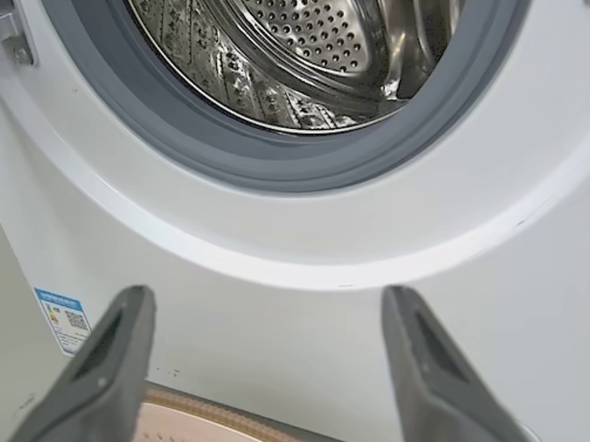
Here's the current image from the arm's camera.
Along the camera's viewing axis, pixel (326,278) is 47cm out.
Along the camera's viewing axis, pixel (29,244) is 59cm out.
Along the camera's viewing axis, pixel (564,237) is 37cm out.
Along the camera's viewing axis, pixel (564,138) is 35cm out.
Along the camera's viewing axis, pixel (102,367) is 9cm out.
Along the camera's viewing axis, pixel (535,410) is 46cm out.
